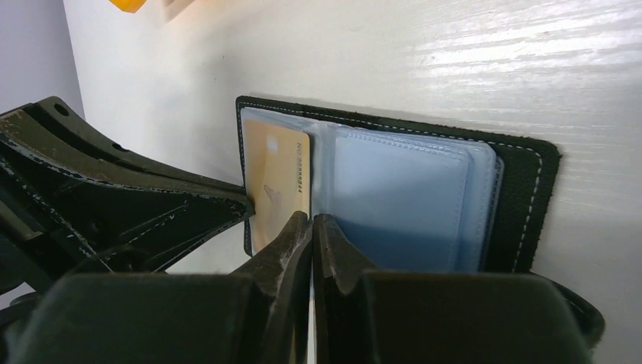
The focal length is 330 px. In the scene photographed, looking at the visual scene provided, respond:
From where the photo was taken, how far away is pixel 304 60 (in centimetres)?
15.6

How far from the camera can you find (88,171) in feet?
0.499

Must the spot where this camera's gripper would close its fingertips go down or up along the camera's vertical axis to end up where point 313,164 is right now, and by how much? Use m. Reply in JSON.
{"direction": "up", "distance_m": 0.026}

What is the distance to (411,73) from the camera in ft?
0.391

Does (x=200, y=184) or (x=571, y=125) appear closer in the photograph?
(x=571, y=125)

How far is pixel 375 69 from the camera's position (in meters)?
0.130

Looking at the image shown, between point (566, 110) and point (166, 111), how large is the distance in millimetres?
289

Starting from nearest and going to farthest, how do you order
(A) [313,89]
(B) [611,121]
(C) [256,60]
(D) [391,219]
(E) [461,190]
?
(B) [611,121] < (E) [461,190] < (D) [391,219] < (A) [313,89] < (C) [256,60]

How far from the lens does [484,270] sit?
0.107 m

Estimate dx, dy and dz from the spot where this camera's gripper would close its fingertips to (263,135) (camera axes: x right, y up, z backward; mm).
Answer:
(-27, 42, -24)

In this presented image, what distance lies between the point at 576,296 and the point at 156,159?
33.9 cm

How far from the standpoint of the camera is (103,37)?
1.268 ft

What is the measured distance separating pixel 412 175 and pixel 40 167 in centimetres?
15.8

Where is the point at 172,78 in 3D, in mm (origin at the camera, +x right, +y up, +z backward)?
(-119, 84, -266)

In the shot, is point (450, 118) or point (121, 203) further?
point (121, 203)

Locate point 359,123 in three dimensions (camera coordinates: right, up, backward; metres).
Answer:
(0.017, 0.024, -0.136)

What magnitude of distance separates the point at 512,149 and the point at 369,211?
0.057 m

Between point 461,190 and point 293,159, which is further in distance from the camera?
point 293,159

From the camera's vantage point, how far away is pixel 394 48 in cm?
12.2

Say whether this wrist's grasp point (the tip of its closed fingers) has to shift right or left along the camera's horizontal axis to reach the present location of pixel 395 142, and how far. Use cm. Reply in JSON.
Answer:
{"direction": "right", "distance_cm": 3.1}

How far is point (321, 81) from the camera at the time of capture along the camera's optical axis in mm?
152

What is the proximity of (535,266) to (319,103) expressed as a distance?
107 mm

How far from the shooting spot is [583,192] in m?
0.090

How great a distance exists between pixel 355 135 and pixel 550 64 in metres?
0.067

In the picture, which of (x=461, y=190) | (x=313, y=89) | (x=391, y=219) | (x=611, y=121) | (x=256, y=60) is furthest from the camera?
(x=256, y=60)

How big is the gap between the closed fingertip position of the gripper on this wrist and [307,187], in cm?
1.6

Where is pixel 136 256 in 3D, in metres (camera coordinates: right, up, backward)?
(-0.098, -0.041, -0.175)
